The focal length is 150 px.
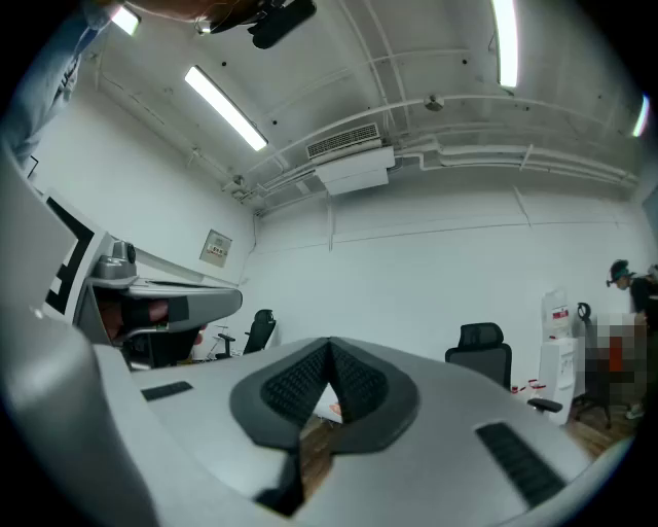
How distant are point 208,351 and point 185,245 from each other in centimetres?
131.0

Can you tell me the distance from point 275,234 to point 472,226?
2.400m

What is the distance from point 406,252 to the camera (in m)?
1.356

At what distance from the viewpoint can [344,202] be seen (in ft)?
6.118

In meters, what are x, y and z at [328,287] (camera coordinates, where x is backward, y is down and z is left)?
(-1.548, 0.271, 0.017)

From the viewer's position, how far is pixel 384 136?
1265 mm

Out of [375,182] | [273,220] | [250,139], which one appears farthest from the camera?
[273,220]

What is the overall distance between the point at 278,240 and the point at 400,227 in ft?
5.181

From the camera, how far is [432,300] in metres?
1.120

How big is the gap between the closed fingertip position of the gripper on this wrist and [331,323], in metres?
1.395

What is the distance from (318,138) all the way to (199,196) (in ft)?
5.297

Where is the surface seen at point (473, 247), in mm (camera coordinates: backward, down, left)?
(-1096, -120, -1285)

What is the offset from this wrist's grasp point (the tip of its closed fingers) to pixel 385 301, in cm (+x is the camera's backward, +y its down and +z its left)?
(-117.7, 29.6, -48.4)

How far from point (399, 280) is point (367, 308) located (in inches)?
14.76

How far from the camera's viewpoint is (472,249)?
3.595 ft

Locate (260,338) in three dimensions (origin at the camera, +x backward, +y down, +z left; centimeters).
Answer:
(-126.0, 70.4, 63.4)

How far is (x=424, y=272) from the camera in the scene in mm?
1230

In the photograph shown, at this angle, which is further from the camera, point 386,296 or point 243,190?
point 243,190

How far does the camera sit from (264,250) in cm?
214.5

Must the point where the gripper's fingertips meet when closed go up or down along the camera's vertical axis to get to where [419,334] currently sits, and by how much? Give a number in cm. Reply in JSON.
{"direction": "down", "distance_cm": 52.6}

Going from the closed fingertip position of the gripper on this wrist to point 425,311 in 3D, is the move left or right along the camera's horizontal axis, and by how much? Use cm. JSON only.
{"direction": "right", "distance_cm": 77.7}

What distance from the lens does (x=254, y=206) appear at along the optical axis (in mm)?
2259

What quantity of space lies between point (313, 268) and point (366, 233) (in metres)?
0.695

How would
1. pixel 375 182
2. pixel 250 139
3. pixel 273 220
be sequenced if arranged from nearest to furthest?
pixel 250 139 < pixel 375 182 < pixel 273 220

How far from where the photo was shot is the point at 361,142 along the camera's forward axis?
1.197 metres

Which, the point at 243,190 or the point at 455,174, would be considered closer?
the point at 455,174

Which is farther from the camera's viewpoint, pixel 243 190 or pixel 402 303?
pixel 243 190
